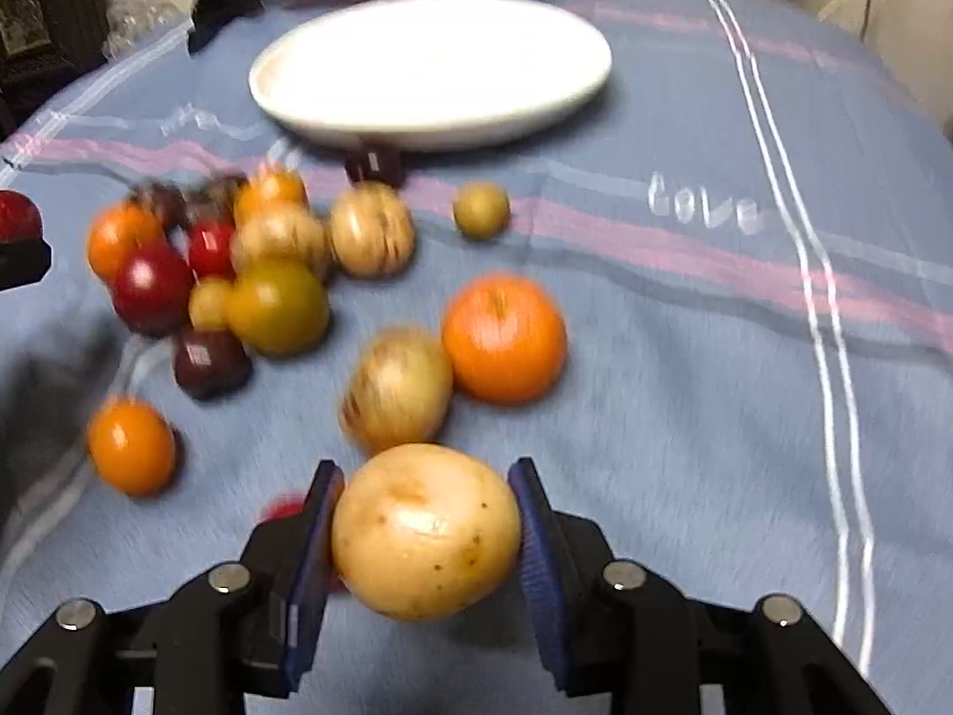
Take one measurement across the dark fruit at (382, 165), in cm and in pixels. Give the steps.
True size ≈ 3.2 cm
Edges: (344, 161), (403, 168)
Size in the image = √((403 − 344)² + (168 − 161)²) = 59 px
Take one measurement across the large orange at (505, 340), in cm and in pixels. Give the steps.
True size ≈ 4.8 cm
Edges: (483, 275), (527, 403)
Size in the image = √((527 − 483)² + (403 − 275)²) = 135 px
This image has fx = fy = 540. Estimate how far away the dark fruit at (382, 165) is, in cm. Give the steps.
Distance = focal length × true size ÷ size in the image = 540 × 3.2 ÷ 59 = 29.3 cm
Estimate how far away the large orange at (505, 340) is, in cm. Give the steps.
Distance = focal length × true size ÷ size in the image = 540 × 4.8 ÷ 135 = 19.2 cm
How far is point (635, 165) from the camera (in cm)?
28.3
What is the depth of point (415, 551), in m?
0.090
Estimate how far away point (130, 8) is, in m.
1.209
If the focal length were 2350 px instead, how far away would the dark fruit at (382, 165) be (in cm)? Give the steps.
Distance = focal length × true size ÷ size in the image = 2350 × 3.2 ÷ 59 = 127.5 cm
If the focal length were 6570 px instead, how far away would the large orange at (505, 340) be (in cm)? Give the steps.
Distance = focal length × true size ÷ size in the image = 6570 × 4.8 ÷ 135 = 233.6 cm
